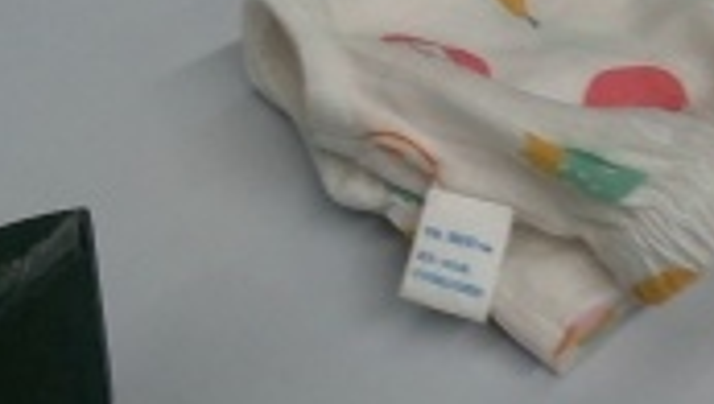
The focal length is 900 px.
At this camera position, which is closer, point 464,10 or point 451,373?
point 451,373

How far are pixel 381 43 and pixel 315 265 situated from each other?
61 millimetres

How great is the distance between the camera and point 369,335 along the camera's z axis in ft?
0.667

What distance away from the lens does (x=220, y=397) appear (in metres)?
0.192

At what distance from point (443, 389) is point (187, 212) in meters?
0.076

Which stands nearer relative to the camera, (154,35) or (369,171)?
(369,171)

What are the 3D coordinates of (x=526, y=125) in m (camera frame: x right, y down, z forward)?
(0.040, -0.018, 0.209)

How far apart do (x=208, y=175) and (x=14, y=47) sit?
0.239ft

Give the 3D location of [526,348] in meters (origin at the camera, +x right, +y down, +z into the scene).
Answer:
(0.039, 0.034, 0.205)

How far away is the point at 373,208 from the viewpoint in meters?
0.221

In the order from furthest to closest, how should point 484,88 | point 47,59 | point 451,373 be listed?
1. point 47,59
2. point 484,88
3. point 451,373

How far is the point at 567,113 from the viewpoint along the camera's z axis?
8.42 inches

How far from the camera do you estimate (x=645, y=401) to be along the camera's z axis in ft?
0.647

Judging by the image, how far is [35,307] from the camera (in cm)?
7.8

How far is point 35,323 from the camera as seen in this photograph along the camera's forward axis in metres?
0.078

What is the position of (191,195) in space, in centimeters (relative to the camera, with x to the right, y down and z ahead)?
(-4.0, -0.2, 22.7)

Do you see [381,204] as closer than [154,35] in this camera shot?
Yes

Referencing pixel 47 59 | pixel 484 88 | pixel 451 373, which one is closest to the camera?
pixel 451 373

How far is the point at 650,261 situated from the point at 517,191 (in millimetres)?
35

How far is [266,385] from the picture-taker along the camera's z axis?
194mm

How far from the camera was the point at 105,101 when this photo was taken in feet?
0.809

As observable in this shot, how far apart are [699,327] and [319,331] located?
9.1cm
